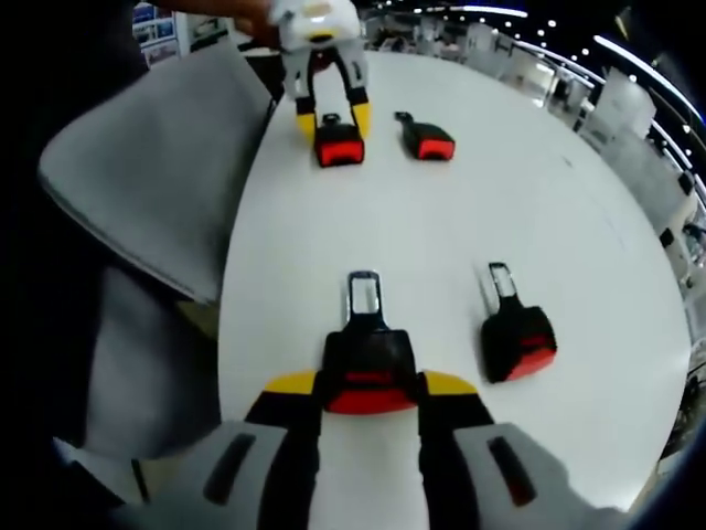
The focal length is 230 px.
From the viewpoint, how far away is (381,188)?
220mm

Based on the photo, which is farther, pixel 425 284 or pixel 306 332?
pixel 425 284

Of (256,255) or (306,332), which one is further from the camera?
(256,255)

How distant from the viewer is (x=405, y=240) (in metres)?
0.187

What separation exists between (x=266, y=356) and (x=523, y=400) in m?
0.185

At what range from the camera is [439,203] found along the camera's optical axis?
213mm

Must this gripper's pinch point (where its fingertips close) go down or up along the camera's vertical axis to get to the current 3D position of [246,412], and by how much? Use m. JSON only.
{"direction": "down", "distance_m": 0.028}

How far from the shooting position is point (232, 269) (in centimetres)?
16.7

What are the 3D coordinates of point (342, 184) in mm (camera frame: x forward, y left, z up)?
(221, 18, 85)

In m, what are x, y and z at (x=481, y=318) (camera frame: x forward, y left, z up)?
(0.154, -0.089, -0.035)

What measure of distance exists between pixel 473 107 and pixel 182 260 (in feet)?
2.049

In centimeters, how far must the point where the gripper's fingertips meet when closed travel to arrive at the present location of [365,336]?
2.5

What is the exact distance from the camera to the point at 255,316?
5.89 inches

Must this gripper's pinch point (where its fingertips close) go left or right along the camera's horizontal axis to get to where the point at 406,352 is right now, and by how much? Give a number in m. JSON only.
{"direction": "right", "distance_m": 0.021}

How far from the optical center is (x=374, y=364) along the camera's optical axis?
4.53 inches

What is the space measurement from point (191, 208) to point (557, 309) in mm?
340

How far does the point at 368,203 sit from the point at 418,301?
102 mm

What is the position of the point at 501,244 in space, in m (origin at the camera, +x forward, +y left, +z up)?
(0.191, -0.132, 0.025)

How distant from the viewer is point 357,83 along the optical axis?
0.202 m

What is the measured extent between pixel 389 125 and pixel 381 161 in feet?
0.374

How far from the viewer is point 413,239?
0.617ft

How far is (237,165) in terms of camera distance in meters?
0.246

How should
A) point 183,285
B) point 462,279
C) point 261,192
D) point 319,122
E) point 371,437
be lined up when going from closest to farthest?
point 371,437 < point 183,285 < point 462,279 < point 261,192 < point 319,122

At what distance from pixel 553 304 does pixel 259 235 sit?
0.271 meters

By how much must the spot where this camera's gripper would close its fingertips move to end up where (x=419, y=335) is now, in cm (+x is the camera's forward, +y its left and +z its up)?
(2.2, -3.5, 1.9)

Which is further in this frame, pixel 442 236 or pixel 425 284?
pixel 442 236

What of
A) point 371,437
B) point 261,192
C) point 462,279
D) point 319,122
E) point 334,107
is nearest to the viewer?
point 371,437
